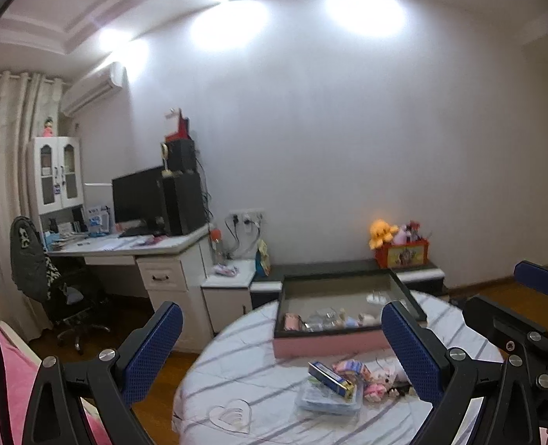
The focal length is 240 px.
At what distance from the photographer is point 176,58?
146.5cm

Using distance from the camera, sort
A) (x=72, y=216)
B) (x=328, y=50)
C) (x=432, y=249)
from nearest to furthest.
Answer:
1. (x=328, y=50)
2. (x=432, y=249)
3. (x=72, y=216)

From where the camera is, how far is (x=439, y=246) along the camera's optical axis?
1452mm

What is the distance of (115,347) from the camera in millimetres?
1275

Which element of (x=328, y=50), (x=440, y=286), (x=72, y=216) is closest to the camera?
(x=440, y=286)

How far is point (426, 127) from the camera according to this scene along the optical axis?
131.9cm

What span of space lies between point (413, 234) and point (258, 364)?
1.393 metres

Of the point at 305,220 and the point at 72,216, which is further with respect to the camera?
the point at 72,216

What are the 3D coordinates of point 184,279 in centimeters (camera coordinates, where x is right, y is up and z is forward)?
(-47.2, -29.6, 117.9)

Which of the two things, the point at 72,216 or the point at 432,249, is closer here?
the point at 432,249

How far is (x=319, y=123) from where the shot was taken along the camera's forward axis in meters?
1.428

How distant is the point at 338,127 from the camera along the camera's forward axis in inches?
55.71

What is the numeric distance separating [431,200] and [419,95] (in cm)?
74.8

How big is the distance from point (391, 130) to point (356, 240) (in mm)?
779

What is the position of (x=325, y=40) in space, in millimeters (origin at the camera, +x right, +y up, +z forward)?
(345, 1273, 1303)

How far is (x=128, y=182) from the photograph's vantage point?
5.062 ft

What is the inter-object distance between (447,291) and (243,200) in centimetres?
144.3

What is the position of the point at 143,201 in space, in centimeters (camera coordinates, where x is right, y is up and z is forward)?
(-93.4, 15.8, 154.8)

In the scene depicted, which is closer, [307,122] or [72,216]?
[307,122]

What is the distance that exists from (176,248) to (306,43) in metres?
1.561

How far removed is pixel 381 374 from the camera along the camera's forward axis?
0.873 ft

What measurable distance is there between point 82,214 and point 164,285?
1502mm

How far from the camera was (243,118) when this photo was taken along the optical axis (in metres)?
1.489
